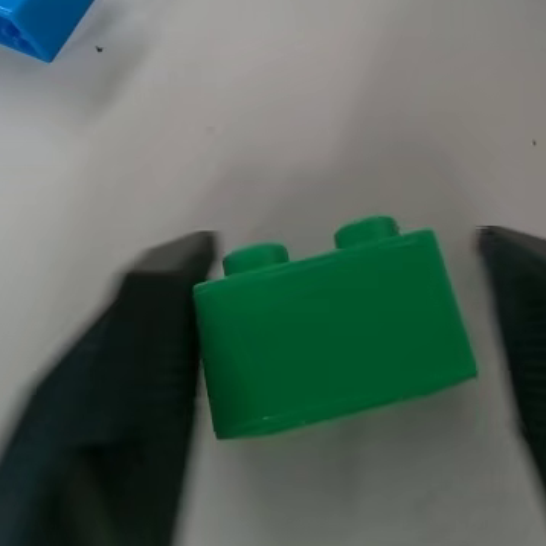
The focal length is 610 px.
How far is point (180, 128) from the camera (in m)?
0.126
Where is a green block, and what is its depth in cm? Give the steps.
Location: (333, 328)
Edge pixels: (202, 354), (453, 293)
Span in pixels = √((453 − 202)² + (354 − 293)²) = 258 px
True span ≈ 3.7 cm
Depth = focal length × true span ÷ span in pixels = 610 × 3.7 ÷ 258 = 8.7 cm
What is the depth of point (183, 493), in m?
0.085
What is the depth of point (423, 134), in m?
0.123
